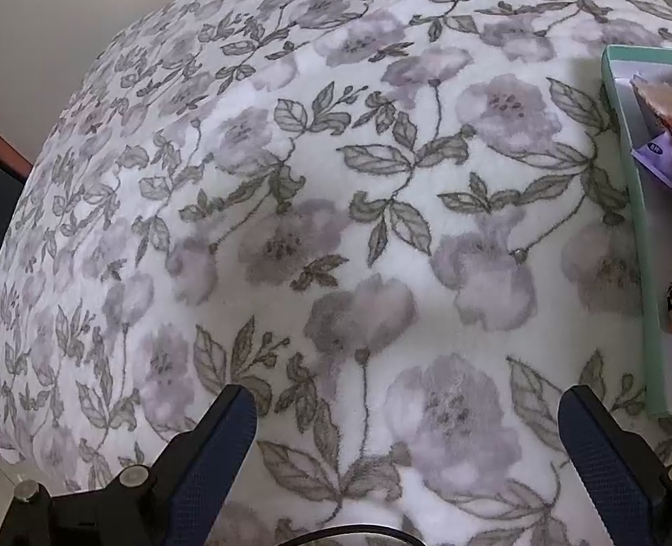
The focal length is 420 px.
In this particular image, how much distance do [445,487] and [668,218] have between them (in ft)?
0.629

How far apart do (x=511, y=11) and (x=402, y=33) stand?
0.318 ft

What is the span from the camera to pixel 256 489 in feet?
0.719

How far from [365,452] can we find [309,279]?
0.353ft

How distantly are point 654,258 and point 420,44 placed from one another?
0.242m

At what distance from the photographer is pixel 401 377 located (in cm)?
21.2

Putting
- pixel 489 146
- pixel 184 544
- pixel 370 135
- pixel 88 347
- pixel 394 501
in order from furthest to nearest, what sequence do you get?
pixel 88 347 > pixel 370 135 > pixel 489 146 > pixel 394 501 > pixel 184 544

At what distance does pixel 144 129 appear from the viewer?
0.415m

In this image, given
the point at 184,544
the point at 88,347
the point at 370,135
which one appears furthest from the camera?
the point at 88,347

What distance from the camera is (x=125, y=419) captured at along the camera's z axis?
27.8 centimetres

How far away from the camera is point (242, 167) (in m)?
0.318

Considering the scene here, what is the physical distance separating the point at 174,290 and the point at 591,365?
0.911 ft

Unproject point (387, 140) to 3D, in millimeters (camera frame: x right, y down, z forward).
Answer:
(33, -90, 274)

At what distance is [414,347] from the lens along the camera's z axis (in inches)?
8.47

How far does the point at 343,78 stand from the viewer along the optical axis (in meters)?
0.317

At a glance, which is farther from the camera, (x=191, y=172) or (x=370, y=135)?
(x=191, y=172)

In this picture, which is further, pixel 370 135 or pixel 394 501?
pixel 370 135

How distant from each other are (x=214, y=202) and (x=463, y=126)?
0.636 feet

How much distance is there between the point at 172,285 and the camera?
11.89 inches

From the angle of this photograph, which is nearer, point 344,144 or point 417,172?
point 417,172

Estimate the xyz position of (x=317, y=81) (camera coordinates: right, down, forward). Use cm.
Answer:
(-2.0, -16.1, 32.8)

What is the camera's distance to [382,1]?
34.7 cm

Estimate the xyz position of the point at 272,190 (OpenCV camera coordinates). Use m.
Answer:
(-0.047, -0.059, 0.296)
